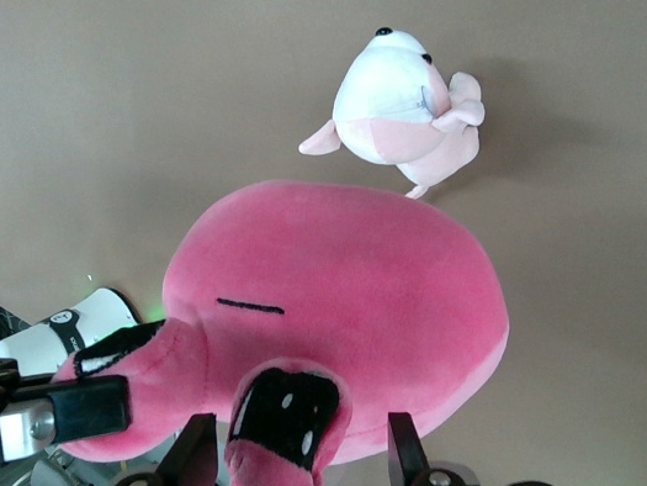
How far do the arm's fingertips sit from the pink toy at pixel (396,115) in mm? Leave out the unit.

297

